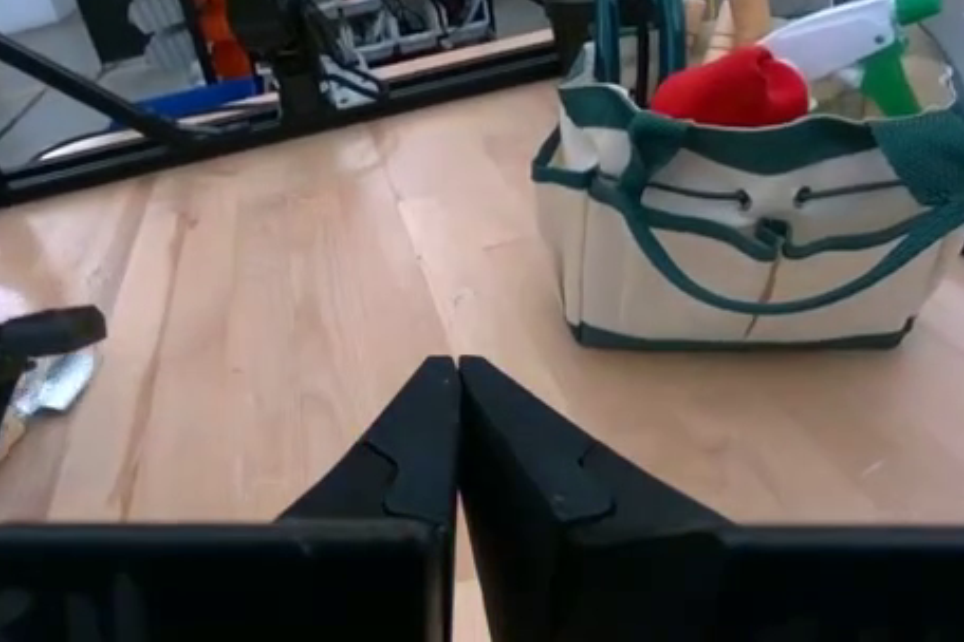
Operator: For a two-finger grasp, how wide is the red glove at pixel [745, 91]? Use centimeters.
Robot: Close to 3.0 centimeters.
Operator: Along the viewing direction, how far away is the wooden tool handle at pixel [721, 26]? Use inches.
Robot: Looks like 13.5 inches.
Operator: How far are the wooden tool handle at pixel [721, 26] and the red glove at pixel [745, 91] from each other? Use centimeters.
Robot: approx 8.4 centimeters
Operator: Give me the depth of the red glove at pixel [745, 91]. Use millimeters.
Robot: Its depth is about 280 millimeters.
